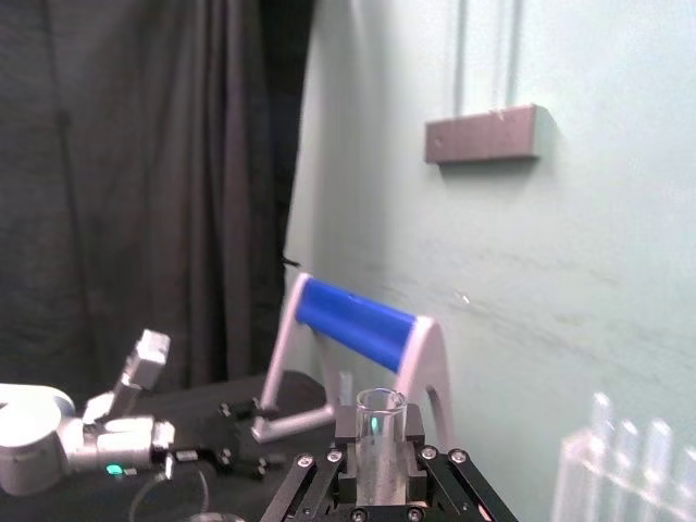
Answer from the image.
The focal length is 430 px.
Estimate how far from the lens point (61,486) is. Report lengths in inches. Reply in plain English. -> Point (61,486) is at a depth of 22.7 in.
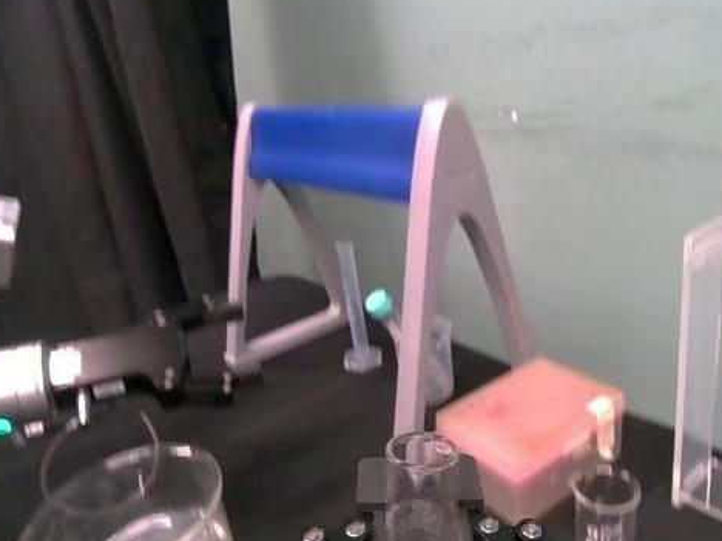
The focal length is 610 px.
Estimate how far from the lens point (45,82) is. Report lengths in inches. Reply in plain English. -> Point (45,82) is at a depth of 42.6 in.
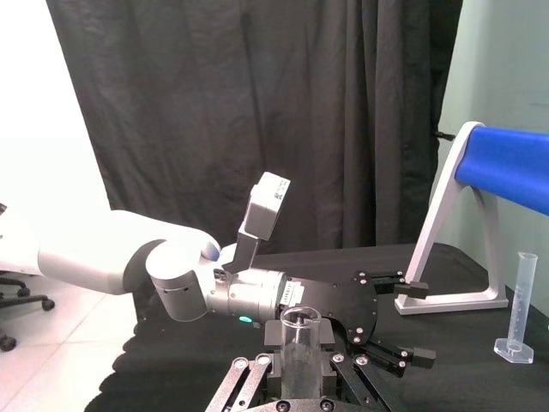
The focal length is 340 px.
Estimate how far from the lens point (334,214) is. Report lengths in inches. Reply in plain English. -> Point (334,214) is at a depth of 43.9 in.
